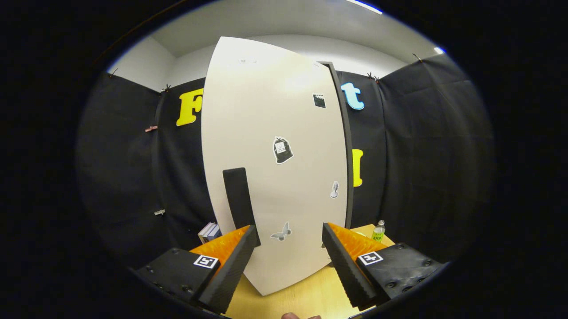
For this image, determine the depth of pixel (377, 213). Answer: About 110.3 cm.
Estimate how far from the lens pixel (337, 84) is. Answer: About 37.7 cm.
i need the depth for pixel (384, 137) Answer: About 101.6 cm.
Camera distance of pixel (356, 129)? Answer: About 98.9 cm.
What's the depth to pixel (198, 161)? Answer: About 74.2 cm.
